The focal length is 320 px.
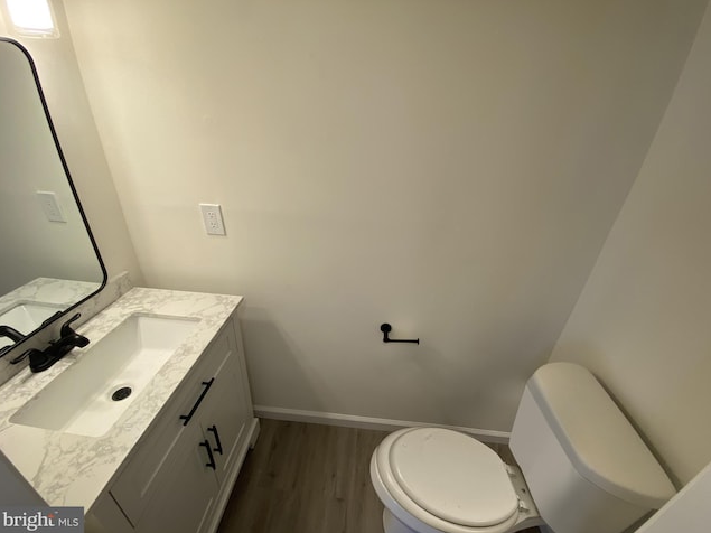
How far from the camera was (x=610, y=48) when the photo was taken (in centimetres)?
87

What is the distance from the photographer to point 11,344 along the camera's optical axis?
2.97 feet

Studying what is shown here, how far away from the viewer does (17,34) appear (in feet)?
2.89

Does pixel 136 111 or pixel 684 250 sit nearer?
pixel 684 250

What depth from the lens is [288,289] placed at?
53.0 inches

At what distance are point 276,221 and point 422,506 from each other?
1.07 metres

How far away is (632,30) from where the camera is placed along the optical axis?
33.2 inches

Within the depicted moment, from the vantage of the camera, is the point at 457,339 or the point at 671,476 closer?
the point at 671,476

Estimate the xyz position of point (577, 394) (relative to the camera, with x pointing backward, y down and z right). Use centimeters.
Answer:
(-98, 40, 69)

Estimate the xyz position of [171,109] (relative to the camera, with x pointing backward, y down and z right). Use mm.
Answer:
(-1056, -527, -616)

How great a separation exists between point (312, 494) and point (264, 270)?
40.9 inches

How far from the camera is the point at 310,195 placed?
1148 mm

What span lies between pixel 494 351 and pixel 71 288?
164 centimetres

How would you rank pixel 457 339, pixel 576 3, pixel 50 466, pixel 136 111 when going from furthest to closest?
pixel 457 339 > pixel 136 111 > pixel 576 3 > pixel 50 466

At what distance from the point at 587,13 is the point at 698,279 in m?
0.75

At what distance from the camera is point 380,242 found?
1.20 metres

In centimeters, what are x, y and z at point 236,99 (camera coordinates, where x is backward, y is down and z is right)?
(-103, -55, -39)

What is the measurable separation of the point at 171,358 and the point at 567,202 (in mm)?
1375

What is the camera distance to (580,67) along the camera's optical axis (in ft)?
2.94

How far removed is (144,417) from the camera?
799 millimetres

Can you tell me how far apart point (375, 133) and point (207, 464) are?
1304 millimetres

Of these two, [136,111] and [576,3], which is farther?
[136,111]

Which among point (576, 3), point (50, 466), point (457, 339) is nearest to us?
point (50, 466)
